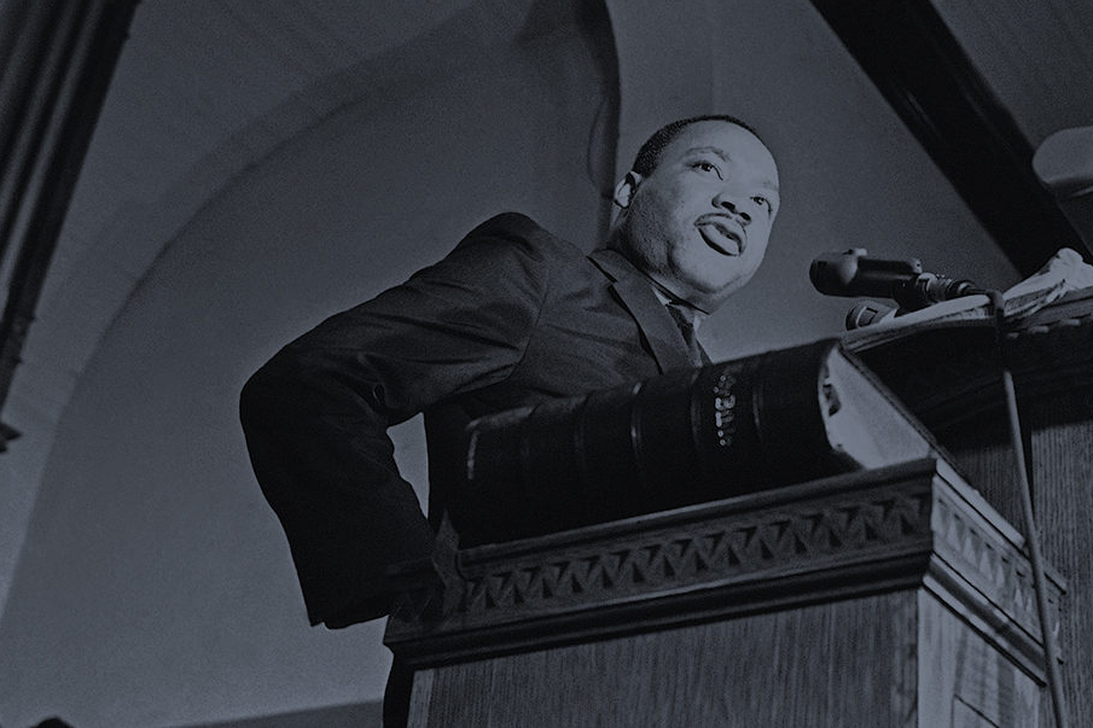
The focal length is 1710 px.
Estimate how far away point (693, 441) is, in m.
0.984
